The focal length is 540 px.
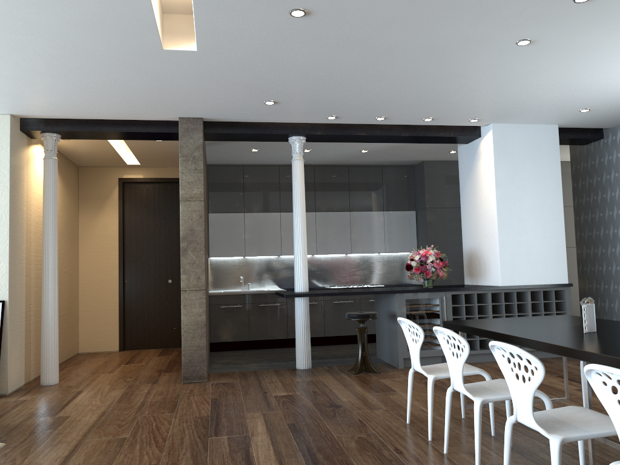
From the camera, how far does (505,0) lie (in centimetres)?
365

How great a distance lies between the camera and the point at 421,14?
3.83 meters

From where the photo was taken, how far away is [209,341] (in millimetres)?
7898

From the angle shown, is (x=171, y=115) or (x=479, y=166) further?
(x=479, y=166)

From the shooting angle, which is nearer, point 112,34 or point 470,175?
point 112,34

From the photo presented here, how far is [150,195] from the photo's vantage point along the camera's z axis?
29.4 feet

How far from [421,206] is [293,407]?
206 inches

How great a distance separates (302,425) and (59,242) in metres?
5.03

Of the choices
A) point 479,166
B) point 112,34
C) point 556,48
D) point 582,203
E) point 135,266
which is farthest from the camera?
point 135,266

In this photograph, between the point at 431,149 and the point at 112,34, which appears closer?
the point at 112,34

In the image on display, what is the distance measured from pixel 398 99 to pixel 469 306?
282 centimetres

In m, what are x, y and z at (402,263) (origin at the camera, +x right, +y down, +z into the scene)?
(1.66, 0.56, 9.66)

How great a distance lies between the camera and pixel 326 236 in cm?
908

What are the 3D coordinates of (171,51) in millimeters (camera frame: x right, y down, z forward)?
(-1117, -1458, 4317)

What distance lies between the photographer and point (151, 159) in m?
8.34

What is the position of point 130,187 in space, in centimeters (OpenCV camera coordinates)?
(-298, -74, 891)

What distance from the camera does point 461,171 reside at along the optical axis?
7693 mm

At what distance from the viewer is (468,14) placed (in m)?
3.85

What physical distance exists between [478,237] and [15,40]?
569 centimetres

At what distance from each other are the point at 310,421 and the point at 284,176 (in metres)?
5.36

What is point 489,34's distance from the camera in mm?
4182

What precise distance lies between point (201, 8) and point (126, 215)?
583 cm

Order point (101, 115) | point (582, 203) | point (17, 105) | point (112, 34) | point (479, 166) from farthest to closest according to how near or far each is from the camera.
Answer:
point (582, 203) → point (479, 166) → point (101, 115) → point (17, 105) → point (112, 34)
